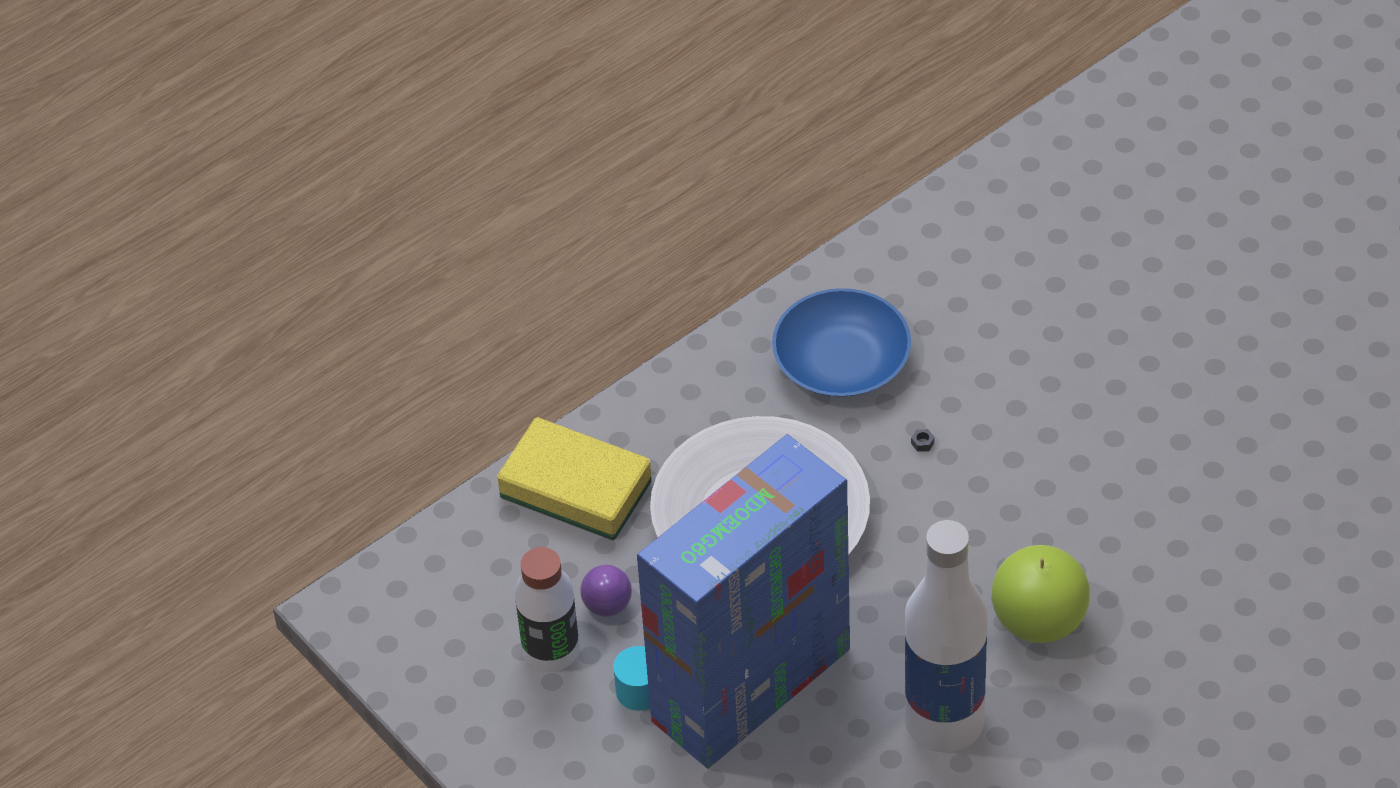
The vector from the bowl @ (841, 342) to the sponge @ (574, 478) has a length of 26 centimeters.
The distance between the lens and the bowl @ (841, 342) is 320 centimeters.
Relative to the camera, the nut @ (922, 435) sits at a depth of 313 centimeters.
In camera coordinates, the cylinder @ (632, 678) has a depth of 296 centimeters.
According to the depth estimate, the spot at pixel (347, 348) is 415 centimeters from the camera.
